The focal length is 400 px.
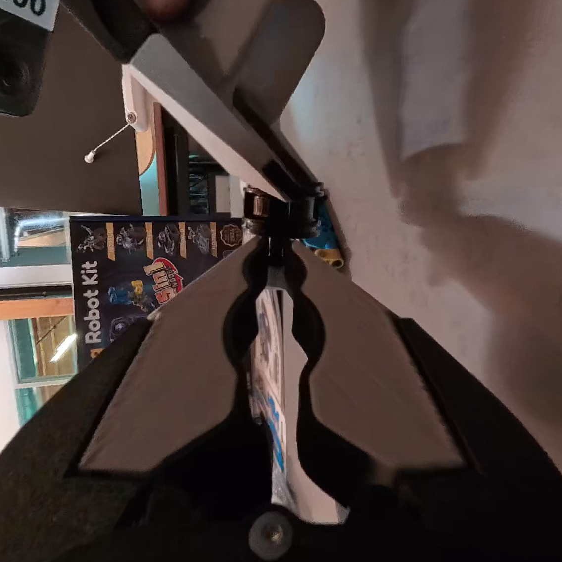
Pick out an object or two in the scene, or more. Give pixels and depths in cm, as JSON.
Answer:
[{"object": "dark kit box", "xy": [136, 275], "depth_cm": 51.7}, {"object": "hub", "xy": [280, 210], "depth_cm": 13.7}]

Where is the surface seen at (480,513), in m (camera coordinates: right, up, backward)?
(0.029, -0.034, -0.059)

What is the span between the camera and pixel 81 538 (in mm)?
55

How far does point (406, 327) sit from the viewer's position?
0.092 metres

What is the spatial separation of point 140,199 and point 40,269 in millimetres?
3733

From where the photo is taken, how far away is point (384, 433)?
0.069 m

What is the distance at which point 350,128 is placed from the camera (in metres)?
0.195

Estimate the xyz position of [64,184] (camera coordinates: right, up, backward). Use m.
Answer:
(-0.289, 0.129, -0.530)

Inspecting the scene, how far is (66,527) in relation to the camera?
0.183 feet

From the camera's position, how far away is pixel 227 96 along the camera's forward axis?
0.410ft

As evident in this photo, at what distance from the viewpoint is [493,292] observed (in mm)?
109

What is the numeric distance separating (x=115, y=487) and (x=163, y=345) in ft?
0.100

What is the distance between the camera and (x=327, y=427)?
0.070 meters
